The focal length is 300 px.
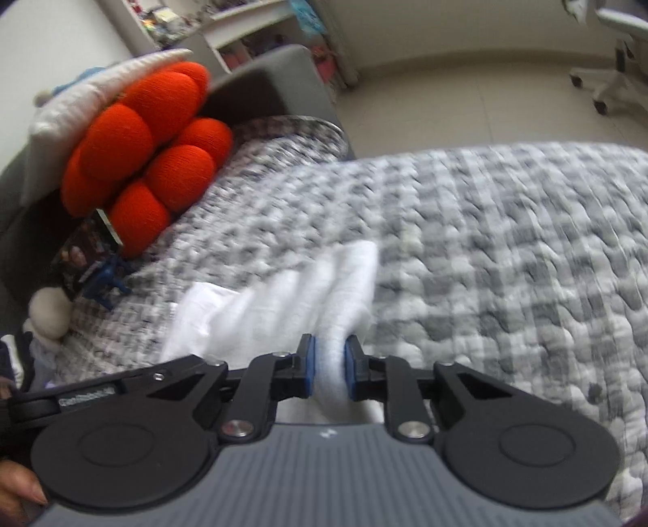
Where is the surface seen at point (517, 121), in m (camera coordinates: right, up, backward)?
(0.754, 0.575, -0.895)

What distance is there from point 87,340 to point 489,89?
1.729m

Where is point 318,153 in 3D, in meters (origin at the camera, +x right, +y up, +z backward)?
(-0.012, 0.209, -0.515)

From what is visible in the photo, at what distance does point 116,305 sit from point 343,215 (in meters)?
0.388

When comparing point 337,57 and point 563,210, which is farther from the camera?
point 337,57

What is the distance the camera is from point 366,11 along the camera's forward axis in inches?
51.65

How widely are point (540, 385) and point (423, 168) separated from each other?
22.6 centimetres

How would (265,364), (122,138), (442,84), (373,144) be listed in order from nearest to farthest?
(265,364) < (122,138) < (373,144) < (442,84)

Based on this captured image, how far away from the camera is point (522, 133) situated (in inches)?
33.30

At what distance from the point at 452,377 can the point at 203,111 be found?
0.669 metres

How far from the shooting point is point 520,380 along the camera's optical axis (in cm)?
12.9

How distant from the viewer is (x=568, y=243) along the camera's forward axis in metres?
0.158

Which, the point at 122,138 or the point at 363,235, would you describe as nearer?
the point at 363,235

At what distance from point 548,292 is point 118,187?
59.0 centimetres

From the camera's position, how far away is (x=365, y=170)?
0.311 m

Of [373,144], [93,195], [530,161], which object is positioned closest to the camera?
[530,161]

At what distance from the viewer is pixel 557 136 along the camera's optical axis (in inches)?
30.07

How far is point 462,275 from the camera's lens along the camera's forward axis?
0.608 feet

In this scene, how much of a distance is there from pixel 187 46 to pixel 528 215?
47.80 inches

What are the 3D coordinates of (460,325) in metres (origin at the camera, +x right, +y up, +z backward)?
(0.082, -0.034, -0.167)

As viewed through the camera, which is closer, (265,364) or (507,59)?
(265,364)

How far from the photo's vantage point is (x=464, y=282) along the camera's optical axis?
0.596 ft

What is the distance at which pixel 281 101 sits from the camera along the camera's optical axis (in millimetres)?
490
